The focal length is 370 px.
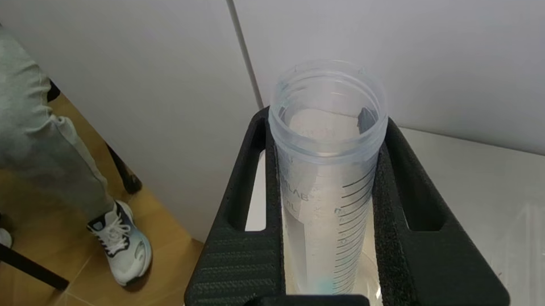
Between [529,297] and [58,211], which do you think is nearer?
[529,297]

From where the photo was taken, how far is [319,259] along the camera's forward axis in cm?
14.0

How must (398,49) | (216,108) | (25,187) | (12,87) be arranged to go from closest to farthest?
1. (398,49)
2. (216,108)
3. (12,87)
4. (25,187)

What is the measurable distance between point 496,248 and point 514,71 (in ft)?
0.429

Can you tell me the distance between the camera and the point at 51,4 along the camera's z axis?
1.504 ft

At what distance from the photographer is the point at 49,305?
44.66 inches

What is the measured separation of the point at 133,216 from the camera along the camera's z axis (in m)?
1.257

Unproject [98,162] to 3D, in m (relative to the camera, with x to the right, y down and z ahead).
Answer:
(-0.660, 0.034, 1.428)

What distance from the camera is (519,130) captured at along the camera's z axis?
0.297m

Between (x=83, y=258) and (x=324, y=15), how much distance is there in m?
1.200

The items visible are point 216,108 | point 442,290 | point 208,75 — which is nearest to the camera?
point 442,290

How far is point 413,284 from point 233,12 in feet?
1.042

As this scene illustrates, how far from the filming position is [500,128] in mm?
303

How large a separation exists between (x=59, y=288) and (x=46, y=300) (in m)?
0.050

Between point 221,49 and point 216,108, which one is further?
point 216,108

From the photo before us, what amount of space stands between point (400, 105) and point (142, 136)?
19.57 inches

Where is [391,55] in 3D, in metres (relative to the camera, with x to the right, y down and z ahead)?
(0.098, -0.080, 0.290)

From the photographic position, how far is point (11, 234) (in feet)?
4.319

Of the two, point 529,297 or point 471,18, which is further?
point 471,18

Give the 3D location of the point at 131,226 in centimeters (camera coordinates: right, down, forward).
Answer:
(-43.5, 22.7, 117.4)

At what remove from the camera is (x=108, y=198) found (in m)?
1.095

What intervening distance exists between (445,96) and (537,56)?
0.073 meters

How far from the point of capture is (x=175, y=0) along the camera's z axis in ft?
1.176
